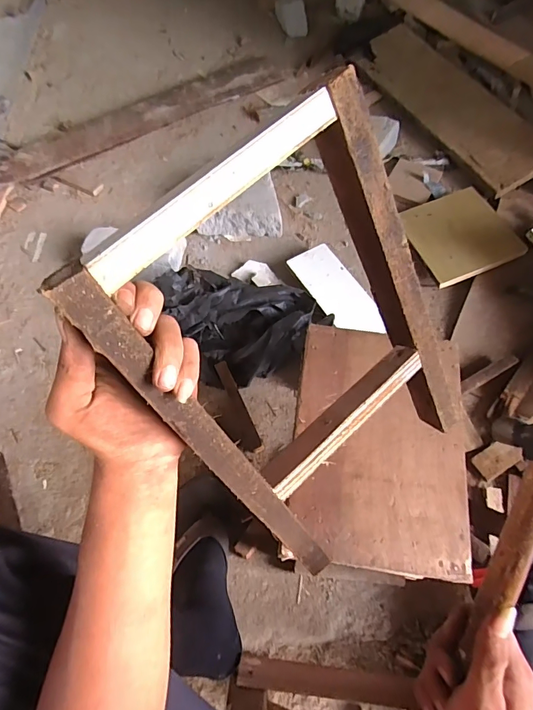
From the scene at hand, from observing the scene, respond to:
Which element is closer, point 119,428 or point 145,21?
point 119,428

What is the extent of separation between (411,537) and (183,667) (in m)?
0.33

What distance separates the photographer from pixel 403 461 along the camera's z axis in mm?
542

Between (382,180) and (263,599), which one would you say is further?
(263,599)

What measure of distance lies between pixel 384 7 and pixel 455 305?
3.763 feet

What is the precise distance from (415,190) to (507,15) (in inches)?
29.56

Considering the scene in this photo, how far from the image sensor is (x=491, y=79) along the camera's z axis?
1123 millimetres

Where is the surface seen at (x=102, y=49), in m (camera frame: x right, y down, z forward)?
(-0.537, -1.003, 1.367)

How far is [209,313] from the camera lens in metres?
0.85

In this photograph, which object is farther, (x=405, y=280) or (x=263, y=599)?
(x=263, y=599)

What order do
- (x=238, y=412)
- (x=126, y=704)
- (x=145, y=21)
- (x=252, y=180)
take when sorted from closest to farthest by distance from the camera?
1. (x=252, y=180)
2. (x=126, y=704)
3. (x=238, y=412)
4. (x=145, y=21)

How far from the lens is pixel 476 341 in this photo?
841mm

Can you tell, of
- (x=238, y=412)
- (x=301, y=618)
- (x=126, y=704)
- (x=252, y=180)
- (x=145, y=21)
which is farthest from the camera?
(x=145, y=21)

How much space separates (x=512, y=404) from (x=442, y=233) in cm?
39.2

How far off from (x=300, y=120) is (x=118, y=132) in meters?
1.10

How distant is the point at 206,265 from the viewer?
951mm

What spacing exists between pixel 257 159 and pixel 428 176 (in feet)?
3.09

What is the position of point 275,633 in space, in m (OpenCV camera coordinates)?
(0.015, 0.438, 0.656)

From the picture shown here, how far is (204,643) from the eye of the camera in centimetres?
56.1

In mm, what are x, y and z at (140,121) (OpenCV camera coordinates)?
(-350, -649, 1159)

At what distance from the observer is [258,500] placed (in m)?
0.31

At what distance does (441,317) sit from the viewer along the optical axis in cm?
86.6

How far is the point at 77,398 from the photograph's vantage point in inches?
9.23
